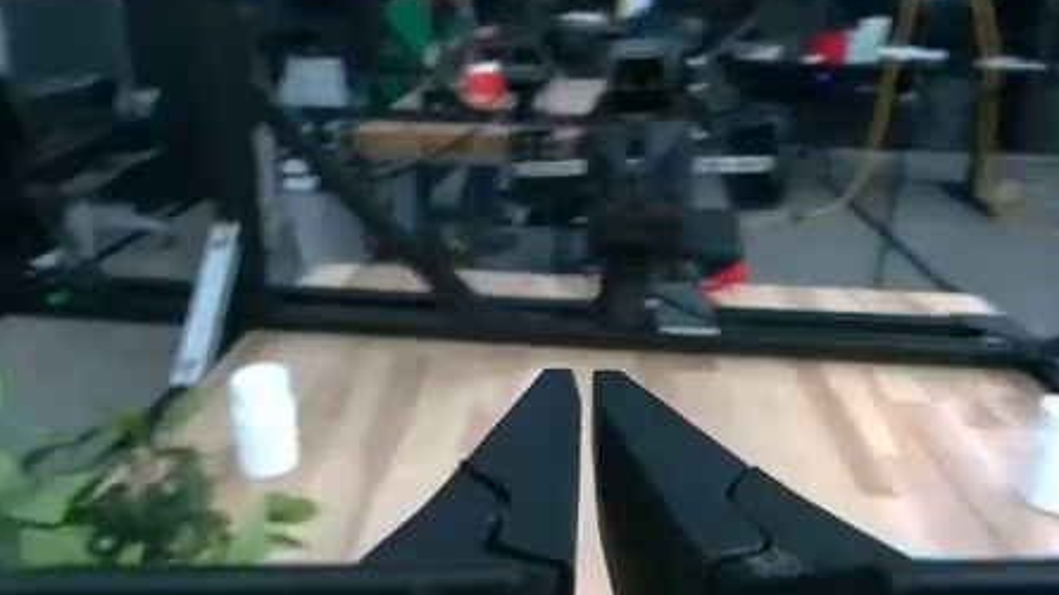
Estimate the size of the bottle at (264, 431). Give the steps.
Actual size ≈ 7.8 cm
Edge pixels: (260, 365), (268, 477)
Size in pixels = √((268 - 260)² + (477 - 365)²) = 112 px
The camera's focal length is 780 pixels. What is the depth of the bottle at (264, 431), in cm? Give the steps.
Depth = focal length × actual size / size in pixels = 780 × 7.8 / 112 = 54.3 cm
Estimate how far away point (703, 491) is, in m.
0.07
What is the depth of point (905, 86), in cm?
376.0
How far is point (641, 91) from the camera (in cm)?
54.7
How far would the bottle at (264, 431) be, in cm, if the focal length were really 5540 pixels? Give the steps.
Depth = focal length × actual size / size in pixels = 5540 × 7.8 / 112 = 385.8 cm
